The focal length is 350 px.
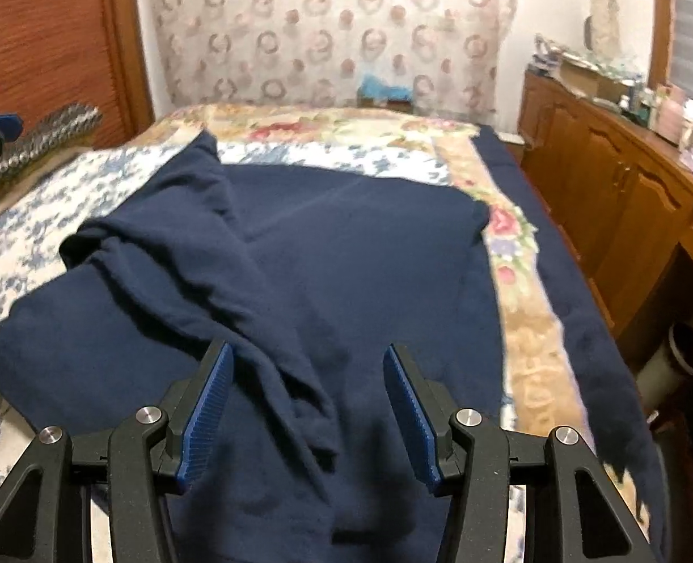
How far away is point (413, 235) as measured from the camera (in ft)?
0.804

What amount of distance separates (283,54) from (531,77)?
1529 millimetres

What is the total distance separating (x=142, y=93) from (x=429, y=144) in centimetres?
193.8

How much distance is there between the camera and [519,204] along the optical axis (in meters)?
0.872

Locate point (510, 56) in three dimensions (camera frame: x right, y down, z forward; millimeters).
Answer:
(1053, -1337, 1648)

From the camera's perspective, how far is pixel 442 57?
5.568ft

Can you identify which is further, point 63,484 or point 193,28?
point 193,28

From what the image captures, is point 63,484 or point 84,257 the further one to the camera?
point 84,257

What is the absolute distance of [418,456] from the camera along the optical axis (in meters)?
0.078

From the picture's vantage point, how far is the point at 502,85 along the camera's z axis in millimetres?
1778

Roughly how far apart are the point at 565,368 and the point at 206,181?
1.885 ft

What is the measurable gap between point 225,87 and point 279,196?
7.007 feet

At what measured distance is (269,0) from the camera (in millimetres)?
1534

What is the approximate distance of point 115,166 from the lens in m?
0.386

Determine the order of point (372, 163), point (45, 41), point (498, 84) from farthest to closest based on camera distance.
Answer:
point (498, 84), point (45, 41), point (372, 163)

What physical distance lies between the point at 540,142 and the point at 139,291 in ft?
6.823

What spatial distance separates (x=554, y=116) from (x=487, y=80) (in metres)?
0.524

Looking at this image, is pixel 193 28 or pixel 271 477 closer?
pixel 271 477

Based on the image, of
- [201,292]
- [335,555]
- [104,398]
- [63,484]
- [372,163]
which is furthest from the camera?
[372,163]

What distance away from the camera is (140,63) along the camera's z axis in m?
1.680

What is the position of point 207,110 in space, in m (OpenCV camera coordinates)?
(-0.610, -0.766, 1.347)

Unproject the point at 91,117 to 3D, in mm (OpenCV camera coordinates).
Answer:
(-419, -272, 420)

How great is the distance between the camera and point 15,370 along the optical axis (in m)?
0.117
